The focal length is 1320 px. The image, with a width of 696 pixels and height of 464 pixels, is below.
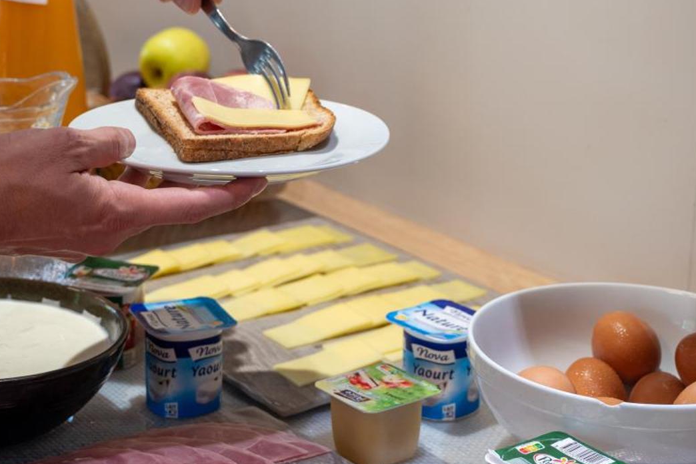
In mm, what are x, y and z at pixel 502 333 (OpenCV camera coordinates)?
(128, 84, 1105)

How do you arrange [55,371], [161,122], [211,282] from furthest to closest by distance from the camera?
[211,282] → [161,122] → [55,371]

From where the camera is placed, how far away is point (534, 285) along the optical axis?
146 cm

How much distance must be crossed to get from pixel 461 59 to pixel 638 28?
26cm

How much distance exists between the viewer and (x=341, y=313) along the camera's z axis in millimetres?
1303

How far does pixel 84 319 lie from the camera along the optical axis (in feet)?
3.64

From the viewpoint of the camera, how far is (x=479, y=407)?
1.16 metres

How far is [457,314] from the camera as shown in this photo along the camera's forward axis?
1.17 metres

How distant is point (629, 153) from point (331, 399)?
1.56 ft

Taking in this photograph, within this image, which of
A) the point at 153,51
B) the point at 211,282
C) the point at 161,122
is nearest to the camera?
the point at 161,122

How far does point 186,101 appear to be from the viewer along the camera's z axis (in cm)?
114

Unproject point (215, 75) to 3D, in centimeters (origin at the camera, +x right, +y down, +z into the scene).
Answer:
(-19, -22, 186)

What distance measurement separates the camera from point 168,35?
1762 millimetres

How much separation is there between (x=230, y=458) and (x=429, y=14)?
2.36 feet

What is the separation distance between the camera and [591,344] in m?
1.13

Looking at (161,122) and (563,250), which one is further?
(563,250)

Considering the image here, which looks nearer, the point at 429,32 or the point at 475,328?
the point at 475,328

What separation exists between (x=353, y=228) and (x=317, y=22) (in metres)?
0.29

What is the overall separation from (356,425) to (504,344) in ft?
0.51

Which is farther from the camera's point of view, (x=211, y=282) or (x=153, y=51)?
(x=153, y=51)

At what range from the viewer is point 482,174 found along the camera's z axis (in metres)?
1.55

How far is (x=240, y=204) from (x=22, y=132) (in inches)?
6.9

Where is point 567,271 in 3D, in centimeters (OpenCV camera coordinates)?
(25, 4, 148)
